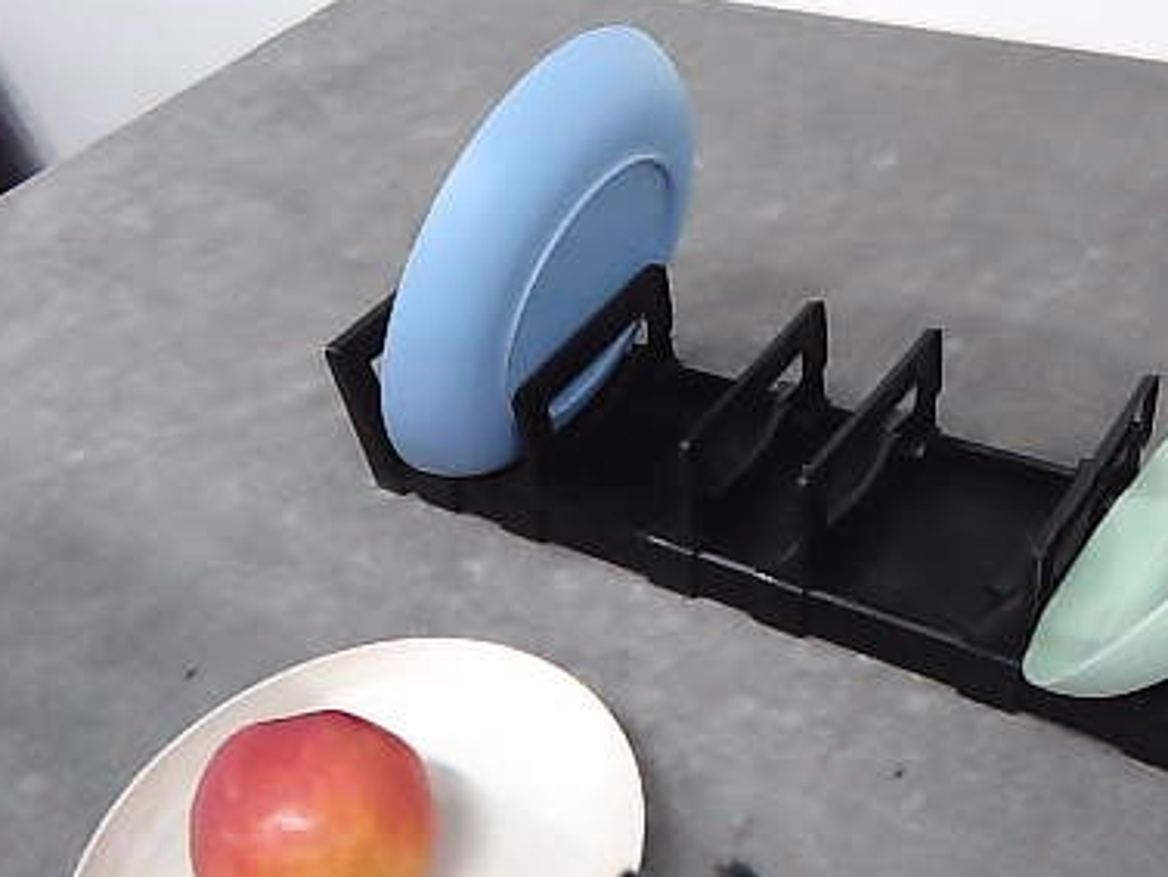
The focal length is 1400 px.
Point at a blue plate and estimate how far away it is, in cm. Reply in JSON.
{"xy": [562, 199], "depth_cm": 51.6}
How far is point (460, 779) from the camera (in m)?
0.52
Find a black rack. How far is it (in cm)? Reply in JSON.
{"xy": [884, 537], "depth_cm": 57.6}
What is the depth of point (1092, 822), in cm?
46.9
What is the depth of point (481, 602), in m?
0.59
